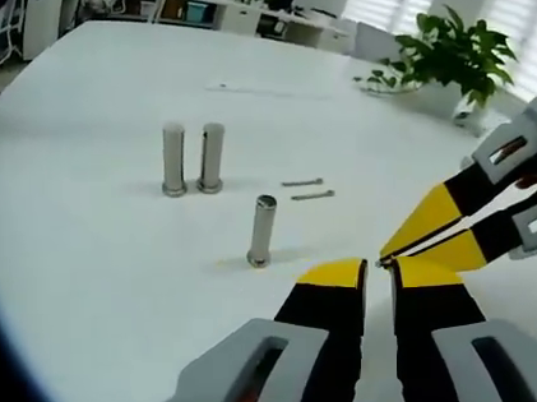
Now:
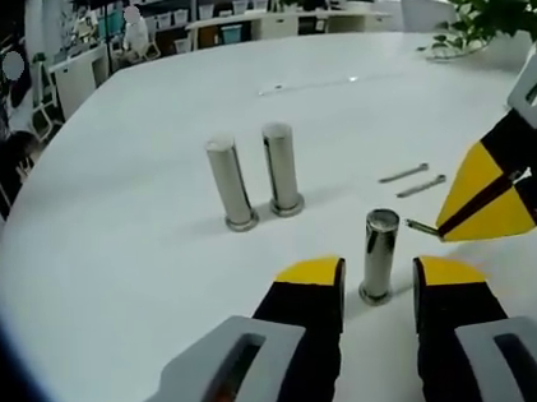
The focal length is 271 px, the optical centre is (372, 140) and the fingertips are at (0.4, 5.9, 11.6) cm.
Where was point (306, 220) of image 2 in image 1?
[222, 199]
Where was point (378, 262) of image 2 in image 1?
[260, 233]
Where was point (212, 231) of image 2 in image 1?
[150, 192]
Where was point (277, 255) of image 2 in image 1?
[199, 226]
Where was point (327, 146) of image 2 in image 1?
[253, 145]
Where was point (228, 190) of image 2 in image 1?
[171, 164]
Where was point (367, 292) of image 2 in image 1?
[253, 257]
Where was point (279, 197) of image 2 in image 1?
[205, 177]
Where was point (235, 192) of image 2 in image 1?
[175, 166]
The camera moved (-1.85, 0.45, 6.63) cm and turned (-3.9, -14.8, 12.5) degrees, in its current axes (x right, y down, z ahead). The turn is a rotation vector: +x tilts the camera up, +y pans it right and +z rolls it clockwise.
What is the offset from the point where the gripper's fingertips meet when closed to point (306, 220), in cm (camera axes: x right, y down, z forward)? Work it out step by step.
Match in image 1: (222, 199)
Lens distortion: too large to triangulate
Estimated depth ~ 18.4 cm
Right of the camera ~ -4.7 cm
Down from the camera ~ 5.7 cm
Offset = (right, down, depth) - fingertips = (-4.7, 5.7, 18.4) - (0.4, 5.9, 11.6) = (-5.1, -0.2, 6.8) cm
Is that point where the fingertips would close? no
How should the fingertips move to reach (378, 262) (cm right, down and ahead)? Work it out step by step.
Match in image 1: (260, 233)
Lens distortion: too large to triangulate
Estimated depth ~ 11.4 cm
Right of the camera ~ 0.3 cm
Down from the camera ~ 5.6 cm
Offset = (right, down, depth) - fingertips = (0.3, 5.6, 11.4) - (0.4, 5.9, 11.6) = (-0.1, -0.3, -0.2) cm
Is that point where the fingertips would close? yes
